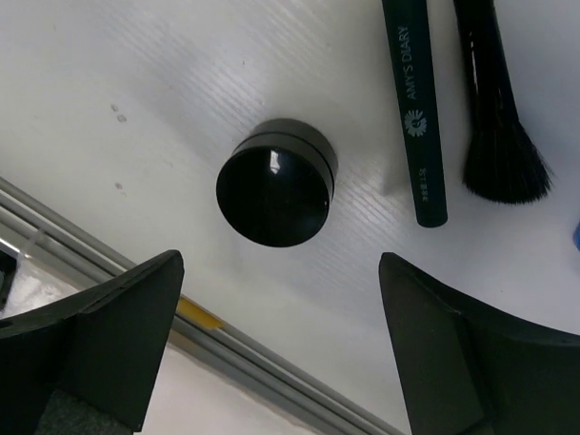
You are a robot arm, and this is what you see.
Let me check the distance from the dark pencil located at column 414, row 110 to the black round jar located at column 277, row 181. Round it. Spell it out.
Answer: Six centimetres
Is the metal rail located at column 268, row 351 less than 45 centimetres away from where the picture was taken? Reply YES or NO.
Answer: YES
What's the range from the camera to the spot at pixel column 202, row 176? Round it. Spell it out.
Answer: Eighteen centimetres
What depth does the camera see the spot at pixel column 273, row 428 at? Round it. Spell it out.
Answer: Twenty-eight centimetres
Camera-to-black brush located at column 500, row 139 range? Round it. Spell it out.
Answer: Thirteen centimetres
Camera distance of the dark pencil located at column 414, row 110? Round it. Spell it out.
Answer: Thirteen centimetres
